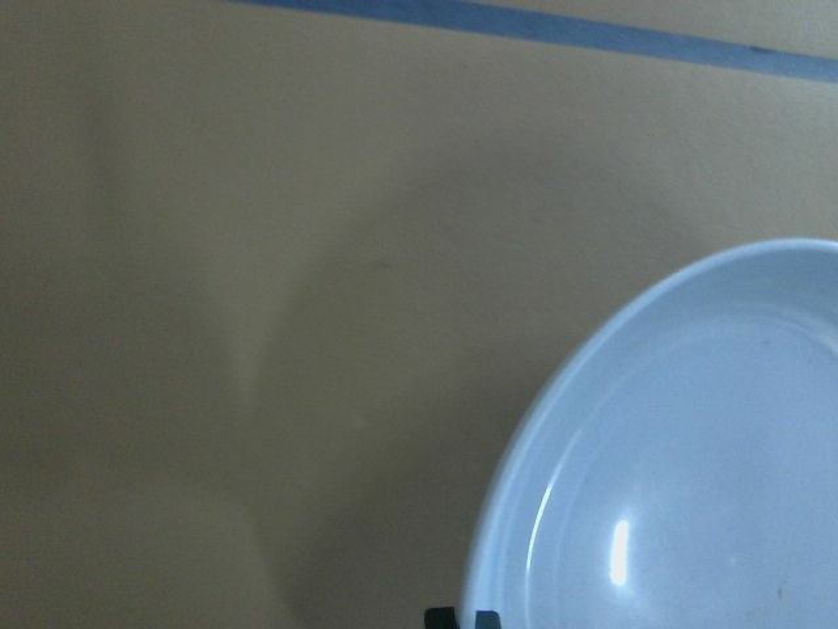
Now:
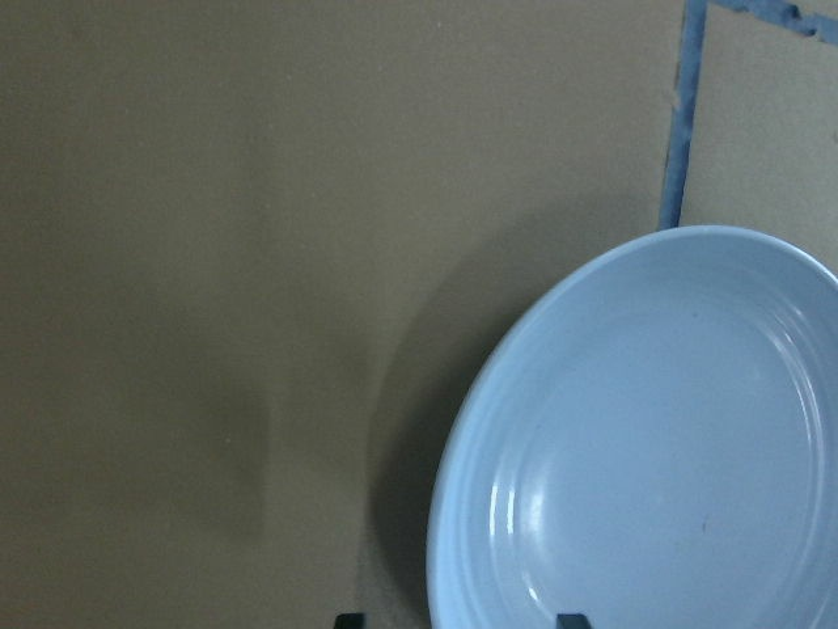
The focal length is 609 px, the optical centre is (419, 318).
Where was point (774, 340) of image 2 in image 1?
out of view
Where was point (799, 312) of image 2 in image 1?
out of view
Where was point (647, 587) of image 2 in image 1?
out of view
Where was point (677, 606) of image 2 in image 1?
out of view
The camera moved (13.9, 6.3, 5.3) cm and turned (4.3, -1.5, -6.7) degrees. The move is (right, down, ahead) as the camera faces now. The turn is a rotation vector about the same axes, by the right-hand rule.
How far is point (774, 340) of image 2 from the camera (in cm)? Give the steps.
Same point in image 1: out of view, so can't triangulate
Estimated depth ≈ 23.9 cm
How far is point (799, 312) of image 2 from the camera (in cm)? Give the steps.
Same point in image 1: out of view, so can't triangulate
Estimated depth ≈ 23.3 cm
